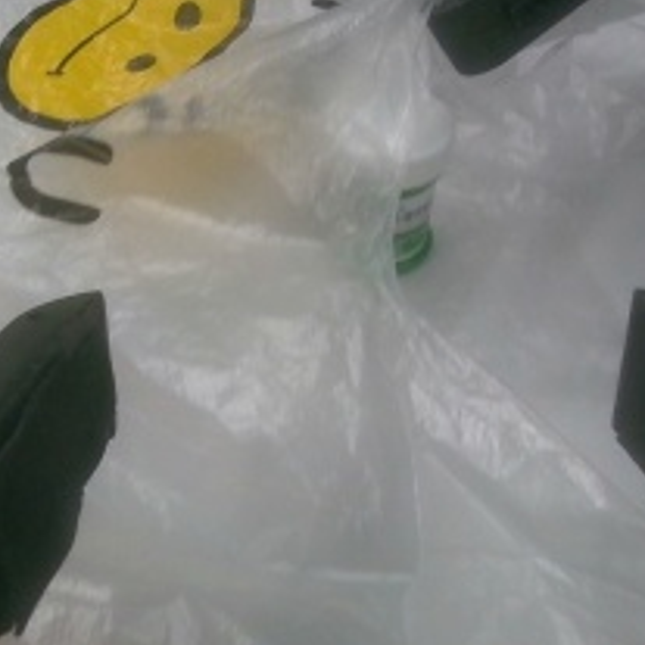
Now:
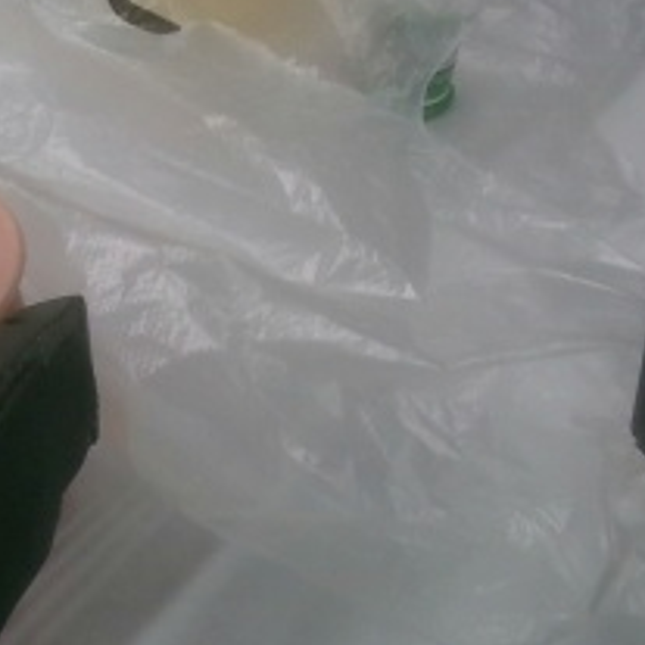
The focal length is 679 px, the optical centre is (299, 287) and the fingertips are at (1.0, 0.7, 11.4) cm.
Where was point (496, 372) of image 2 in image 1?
[498, 602]
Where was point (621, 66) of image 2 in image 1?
[604, 179]
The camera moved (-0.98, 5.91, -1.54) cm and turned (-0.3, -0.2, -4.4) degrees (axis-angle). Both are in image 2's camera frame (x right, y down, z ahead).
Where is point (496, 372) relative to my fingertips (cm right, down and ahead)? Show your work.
Match in image 1: (498, 602)
Lens distortion: small
Corrected for the turn = (498, 602) rotated by (0.3, 0.2, 4.4) degrees = (475, 612)
Parallax in y = 612 − 372 = 240 px
Pixels from centre = 612 − 287 = 325 px
Depth = (focal length × move down − pixels from centre × move ahead) ÷ parallax = (679 × 5.91 − 325 × (-1.54)) ÷ 240 = (4012.89 − (-500.5)) ÷ 240 = 4513.39 ÷ 240 = 18.8 cm
Right of the camera = (x − centre x) × depth ÷ focal length = (496 − 299) × 18.8 ÷ 679 = 5.5 cm
Down from the camera = (y − centre y) × depth ÷ focal length = (372 − 287) × 18.8 ÷ 679 = 2.4 cm
Offset = (right, down, depth) − fingertips = (5.5, 2.4, 18.8) − (1.0, 0.7, 11.4) = (4.5, 1.7, 7.4) cm
Between the fingers? no
